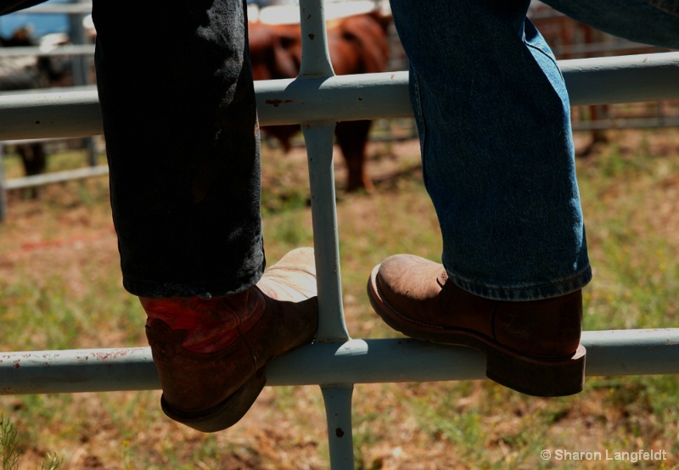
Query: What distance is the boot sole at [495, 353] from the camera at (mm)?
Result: 1293 millimetres
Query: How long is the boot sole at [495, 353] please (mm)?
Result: 280 millimetres
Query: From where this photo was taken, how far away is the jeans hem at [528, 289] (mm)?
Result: 1231 millimetres
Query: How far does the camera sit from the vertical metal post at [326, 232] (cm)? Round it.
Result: 133 centimetres
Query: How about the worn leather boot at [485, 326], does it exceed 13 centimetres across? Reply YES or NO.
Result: NO
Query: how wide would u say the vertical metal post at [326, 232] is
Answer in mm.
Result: 29 millimetres
